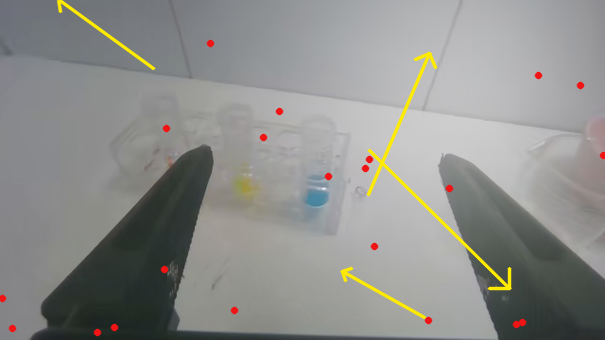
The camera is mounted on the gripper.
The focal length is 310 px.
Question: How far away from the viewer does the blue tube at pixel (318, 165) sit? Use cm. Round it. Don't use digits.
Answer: twenty-seven centimetres

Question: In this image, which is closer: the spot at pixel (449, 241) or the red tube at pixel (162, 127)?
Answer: the spot at pixel (449, 241)

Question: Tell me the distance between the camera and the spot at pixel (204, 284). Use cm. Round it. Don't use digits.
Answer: twenty-eight centimetres

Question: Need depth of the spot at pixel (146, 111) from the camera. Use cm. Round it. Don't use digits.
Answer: forty-seven centimetres

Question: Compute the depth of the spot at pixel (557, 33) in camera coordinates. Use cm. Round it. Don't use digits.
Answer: thirty-seven centimetres

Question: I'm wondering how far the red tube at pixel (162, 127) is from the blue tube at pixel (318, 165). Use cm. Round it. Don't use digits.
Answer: twenty-eight centimetres

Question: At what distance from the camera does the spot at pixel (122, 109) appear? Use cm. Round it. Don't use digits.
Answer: forty-eight centimetres

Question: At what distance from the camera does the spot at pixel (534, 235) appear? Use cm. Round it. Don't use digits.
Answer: eight centimetres

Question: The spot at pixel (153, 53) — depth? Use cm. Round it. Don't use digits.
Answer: fifty-two centimetres

